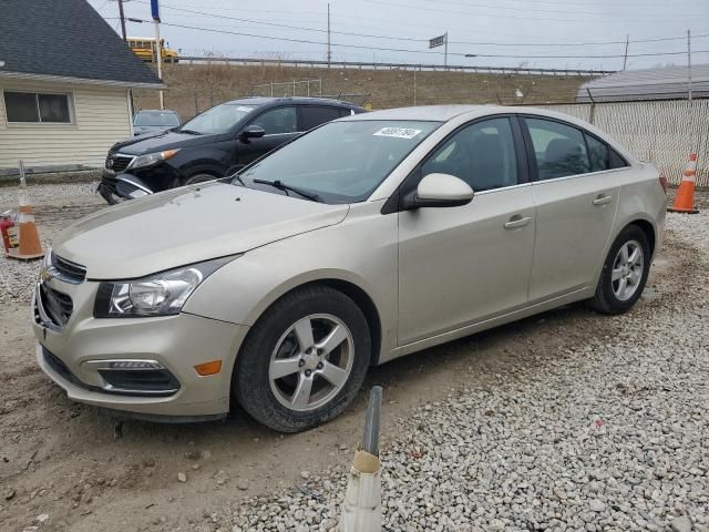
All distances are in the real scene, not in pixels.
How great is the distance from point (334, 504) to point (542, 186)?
2.54 meters

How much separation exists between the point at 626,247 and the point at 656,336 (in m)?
0.74

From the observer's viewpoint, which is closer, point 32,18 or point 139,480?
point 139,480

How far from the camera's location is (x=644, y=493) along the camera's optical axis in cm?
256

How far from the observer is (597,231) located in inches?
168

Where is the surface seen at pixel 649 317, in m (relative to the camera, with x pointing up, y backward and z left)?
(-0.43, -4.75, -2.45)

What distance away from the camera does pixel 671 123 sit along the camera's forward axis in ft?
41.3

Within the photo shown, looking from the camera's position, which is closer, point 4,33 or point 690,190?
point 690,190

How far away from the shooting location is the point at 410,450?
287 cm

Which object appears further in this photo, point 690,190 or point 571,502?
point 690,190

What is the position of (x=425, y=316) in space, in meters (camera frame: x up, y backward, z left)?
(-0.30, -3.36, -0.42)

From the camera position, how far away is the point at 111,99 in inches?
616

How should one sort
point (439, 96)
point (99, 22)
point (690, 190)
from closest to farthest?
point (690, 190) → point (99, 22) → point (439, 96)

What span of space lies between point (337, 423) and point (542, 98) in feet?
153

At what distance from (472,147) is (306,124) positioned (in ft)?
18.3

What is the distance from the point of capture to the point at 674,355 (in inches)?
157

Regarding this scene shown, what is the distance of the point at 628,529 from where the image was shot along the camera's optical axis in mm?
2348

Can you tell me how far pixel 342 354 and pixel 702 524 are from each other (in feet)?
5.79

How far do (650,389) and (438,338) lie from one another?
134 centimetres

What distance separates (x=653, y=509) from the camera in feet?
8.08

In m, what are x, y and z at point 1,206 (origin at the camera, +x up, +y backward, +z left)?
(1.05, -10.13, 6.24)

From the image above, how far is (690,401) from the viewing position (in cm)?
335

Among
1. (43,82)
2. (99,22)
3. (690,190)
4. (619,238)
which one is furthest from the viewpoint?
(99,22)
